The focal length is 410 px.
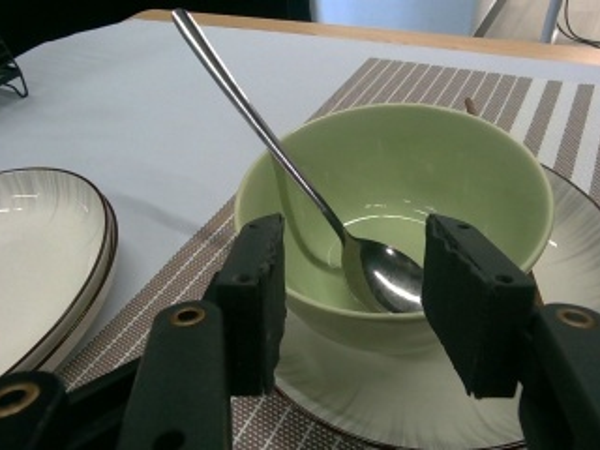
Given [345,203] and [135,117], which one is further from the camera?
[135,117]

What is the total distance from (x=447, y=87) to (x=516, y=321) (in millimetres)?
316

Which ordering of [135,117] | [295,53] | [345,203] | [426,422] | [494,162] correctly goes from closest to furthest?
1. [426,422]
2. [494,162]
3. [345,203]
4. [135,117]
5. [295,53]

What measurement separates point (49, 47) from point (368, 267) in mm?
597

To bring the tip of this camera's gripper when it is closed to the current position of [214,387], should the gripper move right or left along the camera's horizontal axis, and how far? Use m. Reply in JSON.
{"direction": "left", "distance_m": 0.026}

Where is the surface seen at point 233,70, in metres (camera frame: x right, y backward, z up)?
(-0.069, -0.429, 0.162)

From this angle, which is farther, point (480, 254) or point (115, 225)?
point (115, 225)

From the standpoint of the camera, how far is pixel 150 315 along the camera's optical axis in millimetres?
227

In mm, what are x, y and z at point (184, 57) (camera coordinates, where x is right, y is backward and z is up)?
(-132, -475, 194)

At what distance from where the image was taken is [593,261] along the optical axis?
18.0 centimetres

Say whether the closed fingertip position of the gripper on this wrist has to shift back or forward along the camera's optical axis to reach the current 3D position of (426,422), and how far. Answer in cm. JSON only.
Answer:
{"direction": "forward", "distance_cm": 3.6}

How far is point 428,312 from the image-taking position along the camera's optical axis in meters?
0.097

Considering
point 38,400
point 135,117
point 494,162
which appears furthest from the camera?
point 135,117

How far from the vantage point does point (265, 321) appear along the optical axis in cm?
7.6

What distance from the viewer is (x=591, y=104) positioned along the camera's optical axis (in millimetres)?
295

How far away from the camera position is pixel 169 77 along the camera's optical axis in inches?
17.35

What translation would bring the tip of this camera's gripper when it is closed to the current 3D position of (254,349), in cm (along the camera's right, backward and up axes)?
(-2.3, 3.7, -1.7)

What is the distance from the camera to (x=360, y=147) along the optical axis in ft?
0.683

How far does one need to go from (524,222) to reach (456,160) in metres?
0.050

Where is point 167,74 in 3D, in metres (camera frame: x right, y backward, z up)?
(-0.143, -0.449, 0.165)

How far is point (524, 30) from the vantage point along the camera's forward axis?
1.763m

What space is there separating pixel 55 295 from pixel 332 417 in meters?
0.175

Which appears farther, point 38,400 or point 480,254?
point 480,254

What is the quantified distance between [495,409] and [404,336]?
0.057 m

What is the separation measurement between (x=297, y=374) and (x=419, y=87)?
0.275 meters

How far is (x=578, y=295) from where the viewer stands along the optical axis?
0.178 m

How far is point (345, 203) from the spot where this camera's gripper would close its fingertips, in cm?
10.8
